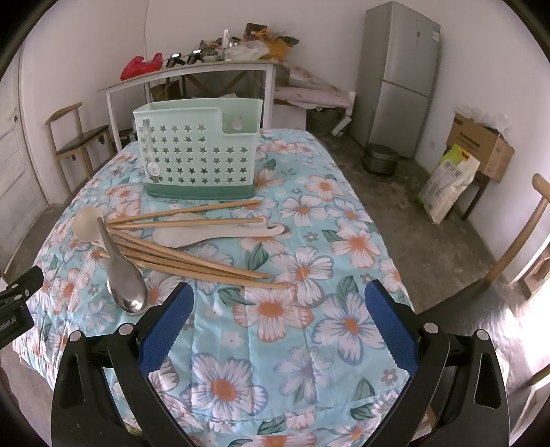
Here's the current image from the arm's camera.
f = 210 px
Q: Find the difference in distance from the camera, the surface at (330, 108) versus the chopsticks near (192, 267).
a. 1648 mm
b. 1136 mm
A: a.
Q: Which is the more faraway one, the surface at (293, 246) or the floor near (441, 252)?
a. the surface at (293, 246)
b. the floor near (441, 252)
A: b.
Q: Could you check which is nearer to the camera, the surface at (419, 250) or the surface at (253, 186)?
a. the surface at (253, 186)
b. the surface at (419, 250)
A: a.
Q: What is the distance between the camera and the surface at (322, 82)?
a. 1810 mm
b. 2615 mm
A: a.
